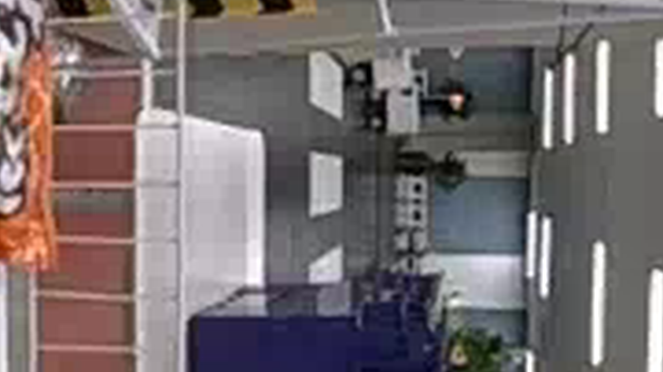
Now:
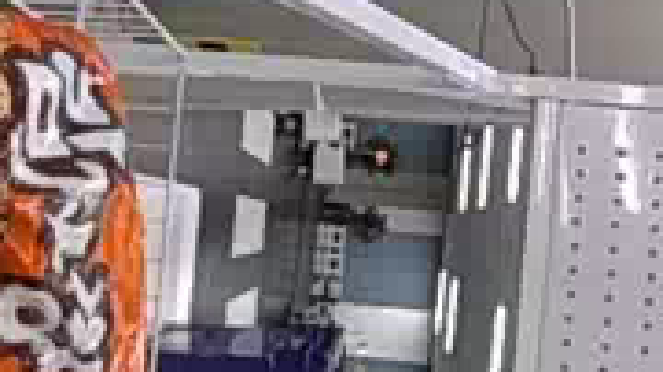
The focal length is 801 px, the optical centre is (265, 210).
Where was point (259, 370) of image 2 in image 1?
[346, 330]
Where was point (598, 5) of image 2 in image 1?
out of view
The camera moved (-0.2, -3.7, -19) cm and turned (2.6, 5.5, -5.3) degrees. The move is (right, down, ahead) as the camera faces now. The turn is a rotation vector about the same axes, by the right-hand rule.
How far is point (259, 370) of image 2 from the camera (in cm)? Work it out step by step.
Same point in image 1: (346, 330)
Lens distortion: small
With the camera's turn undone = (346, 330) rotated by (-2.6, -5.5, 5.3) degrees = (256, 370)
Parallax in x = 256 − 259 = -3 px, too small to triangulate
Depth ≈ 117.1 cm
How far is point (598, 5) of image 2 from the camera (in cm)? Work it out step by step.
Same point in image 1: out of view, so can't triangulate
Depth ≈ 208.3 cm
